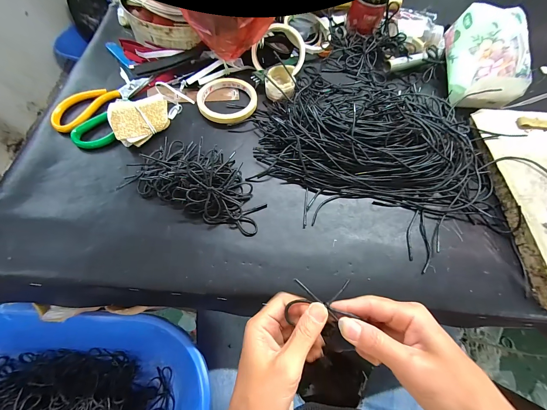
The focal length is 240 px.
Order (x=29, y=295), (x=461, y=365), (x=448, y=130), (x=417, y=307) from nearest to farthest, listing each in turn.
(x=461, y=365) < (x=417, y=307) < (x=29, y=295) < (x=448, y=130)

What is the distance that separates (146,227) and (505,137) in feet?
1.71

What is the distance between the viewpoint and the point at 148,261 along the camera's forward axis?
286 mm

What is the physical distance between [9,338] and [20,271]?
1.017 ft

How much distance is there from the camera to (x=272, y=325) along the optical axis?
0.22m

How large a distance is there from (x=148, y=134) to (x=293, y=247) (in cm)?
26.0

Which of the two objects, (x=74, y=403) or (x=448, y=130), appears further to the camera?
(x=74, y=403)

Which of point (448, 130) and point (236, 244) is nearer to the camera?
point (236, 244)

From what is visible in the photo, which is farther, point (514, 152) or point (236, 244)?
point (514, 152)

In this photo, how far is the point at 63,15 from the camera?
125.0 cm

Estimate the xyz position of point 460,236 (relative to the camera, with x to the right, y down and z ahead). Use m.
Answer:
(0.250, 0.042, 0.325)

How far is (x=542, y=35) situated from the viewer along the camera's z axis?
0.52 m

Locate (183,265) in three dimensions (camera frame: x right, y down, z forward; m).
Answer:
(-0.107, 0.072, 0.288)

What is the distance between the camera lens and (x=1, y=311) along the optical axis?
0.33m

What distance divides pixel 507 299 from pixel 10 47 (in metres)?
1.69

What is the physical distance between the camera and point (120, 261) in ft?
0.93

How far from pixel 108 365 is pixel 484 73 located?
0.79m

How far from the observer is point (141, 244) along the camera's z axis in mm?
294

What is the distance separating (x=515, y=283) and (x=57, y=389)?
0.70 m

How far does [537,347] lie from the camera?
0.87 metres

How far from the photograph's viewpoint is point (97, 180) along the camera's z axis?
0.33 m

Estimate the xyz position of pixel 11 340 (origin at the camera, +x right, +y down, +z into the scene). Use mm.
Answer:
(-478, 249, 445)

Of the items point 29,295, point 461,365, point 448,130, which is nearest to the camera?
point 461,365
